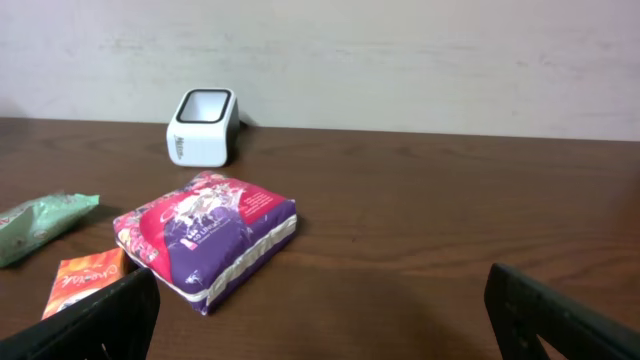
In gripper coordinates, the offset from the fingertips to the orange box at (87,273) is 19.5 cm to the left, 11.4 cm down and 14.0 cm forward.
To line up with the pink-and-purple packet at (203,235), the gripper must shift left.
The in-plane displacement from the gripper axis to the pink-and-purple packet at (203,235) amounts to 9.5 cm to the left and 8.3 cm down.
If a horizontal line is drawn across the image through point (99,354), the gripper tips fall above it.
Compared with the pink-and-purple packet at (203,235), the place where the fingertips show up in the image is lower.
